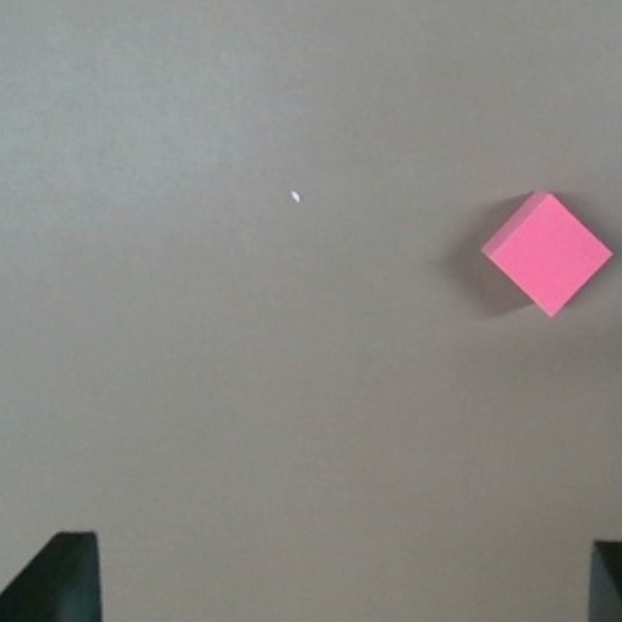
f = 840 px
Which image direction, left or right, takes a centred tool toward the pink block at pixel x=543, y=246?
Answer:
right
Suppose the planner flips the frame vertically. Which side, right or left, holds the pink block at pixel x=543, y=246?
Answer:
right
